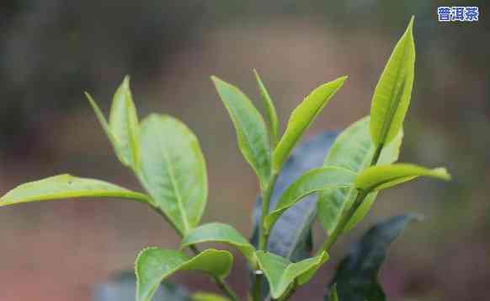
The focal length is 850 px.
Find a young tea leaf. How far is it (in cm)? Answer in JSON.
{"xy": [394, 90], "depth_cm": 28.2}
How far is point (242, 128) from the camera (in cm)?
31.3
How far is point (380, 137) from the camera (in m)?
0.293
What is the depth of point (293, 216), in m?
0.351
